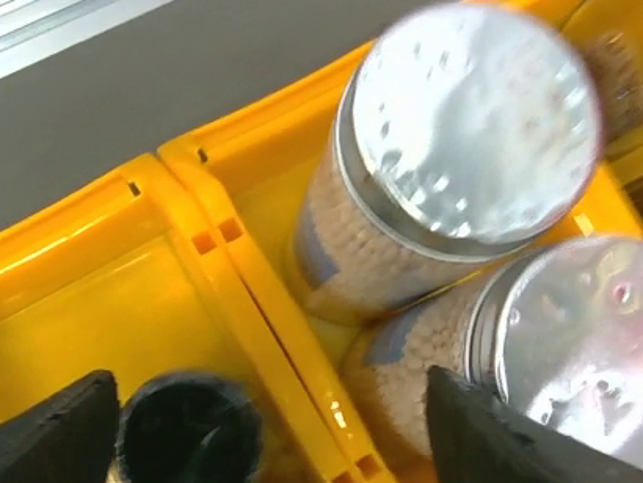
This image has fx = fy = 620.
the silver-lidded canister seen at (464, 140) less than 40 mm from the end effector fingertips No.
